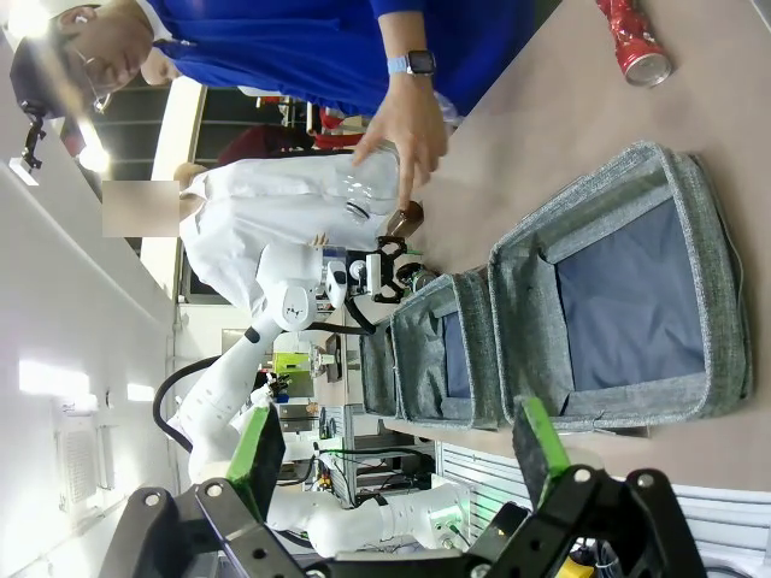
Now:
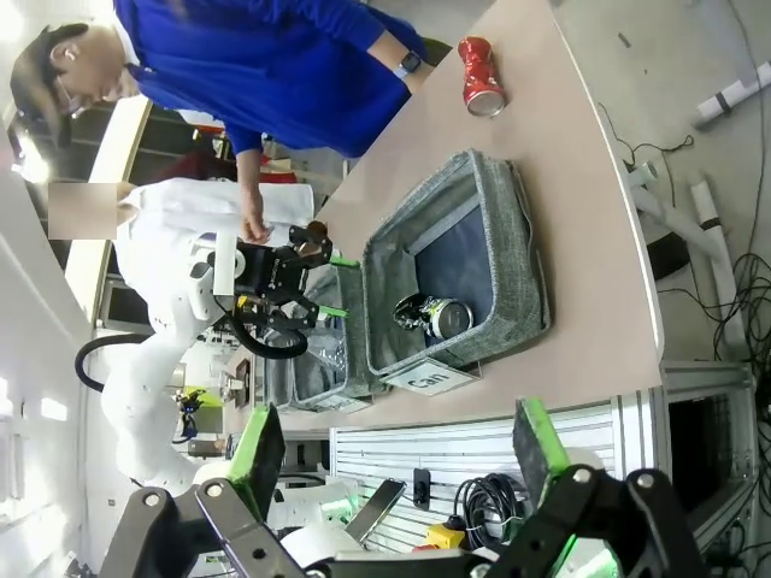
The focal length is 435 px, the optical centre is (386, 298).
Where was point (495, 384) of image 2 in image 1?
[669, 451]
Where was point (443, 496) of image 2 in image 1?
hidden
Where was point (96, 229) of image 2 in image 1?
[159, 226]
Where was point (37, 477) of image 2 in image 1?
[127, 462]
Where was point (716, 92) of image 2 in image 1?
out of view
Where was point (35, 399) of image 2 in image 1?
[120, 386]
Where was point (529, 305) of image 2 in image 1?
[736, 378]
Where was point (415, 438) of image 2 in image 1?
hidden
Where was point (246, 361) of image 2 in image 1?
[335, 336]
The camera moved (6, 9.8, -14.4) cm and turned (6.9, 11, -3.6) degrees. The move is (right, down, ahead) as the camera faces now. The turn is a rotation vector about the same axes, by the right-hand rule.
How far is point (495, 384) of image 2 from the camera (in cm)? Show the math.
In image 1: (669, 451)
Lens distortion: too large to triangulate
Depth by eye ≈ 50.1 cm
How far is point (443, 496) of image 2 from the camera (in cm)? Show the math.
In image 1: hidden, so can't triangulate
Depth by eye ≈ 76.8 cm
